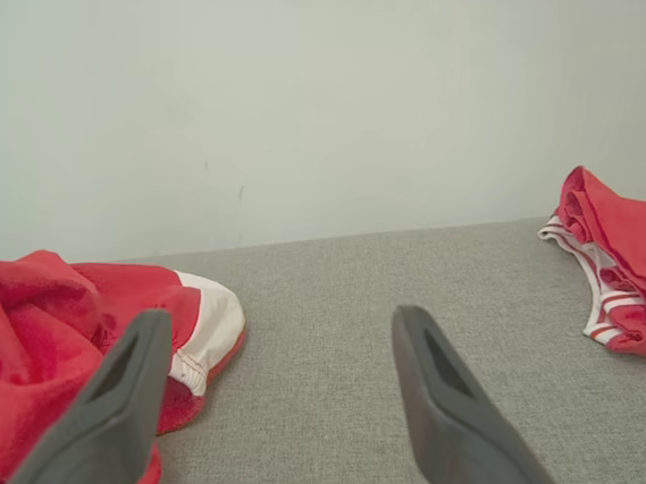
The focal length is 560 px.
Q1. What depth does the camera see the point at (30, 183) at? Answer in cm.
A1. 64.0

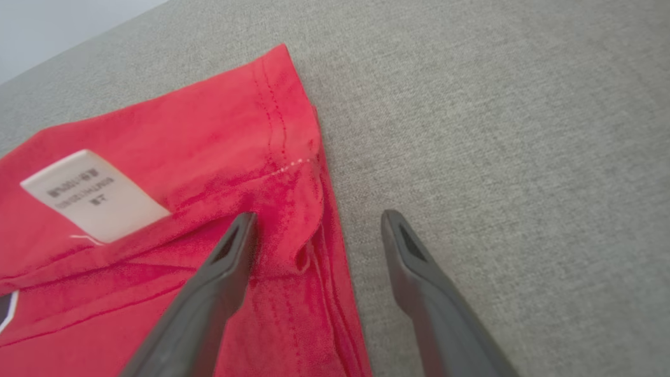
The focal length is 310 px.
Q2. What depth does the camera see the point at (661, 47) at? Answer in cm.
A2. 11.8

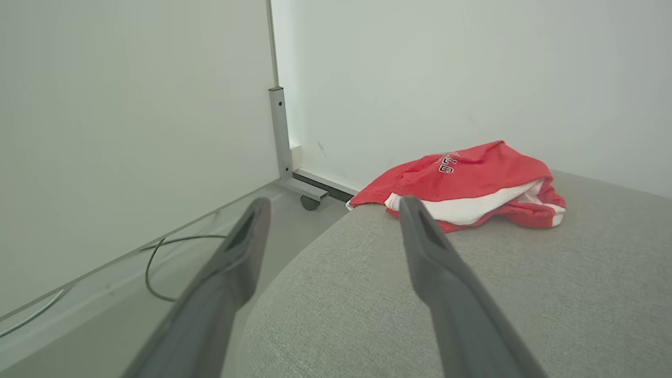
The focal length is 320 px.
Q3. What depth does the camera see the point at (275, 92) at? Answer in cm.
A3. 94.8

